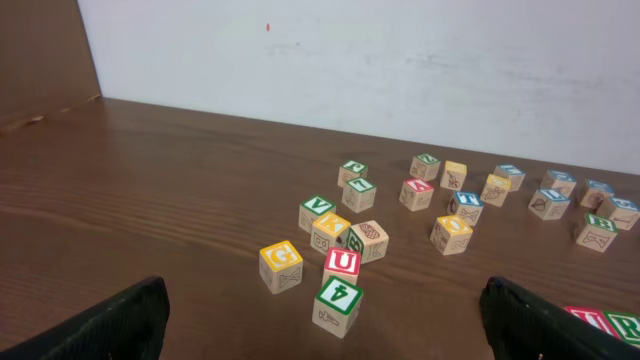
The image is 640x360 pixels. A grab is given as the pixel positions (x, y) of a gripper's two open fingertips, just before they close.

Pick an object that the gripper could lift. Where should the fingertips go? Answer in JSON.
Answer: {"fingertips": [[420, 236], [476, 244]]}

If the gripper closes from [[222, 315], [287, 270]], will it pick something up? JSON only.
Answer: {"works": false, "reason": "finger_hits_object"}

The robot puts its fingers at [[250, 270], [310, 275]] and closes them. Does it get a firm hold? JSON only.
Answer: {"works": true}

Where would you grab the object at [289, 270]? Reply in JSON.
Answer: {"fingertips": [[253, 284], [304, 263]]}

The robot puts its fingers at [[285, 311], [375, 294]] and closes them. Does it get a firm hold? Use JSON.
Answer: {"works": true}

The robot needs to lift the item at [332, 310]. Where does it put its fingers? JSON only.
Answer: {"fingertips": [[309, 297], [365, 328]]}

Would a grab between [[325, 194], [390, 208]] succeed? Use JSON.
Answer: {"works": true}

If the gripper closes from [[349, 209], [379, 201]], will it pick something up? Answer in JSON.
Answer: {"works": true}

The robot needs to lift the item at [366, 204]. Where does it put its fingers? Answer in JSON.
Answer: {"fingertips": [[340, 193], [375, 207]]}

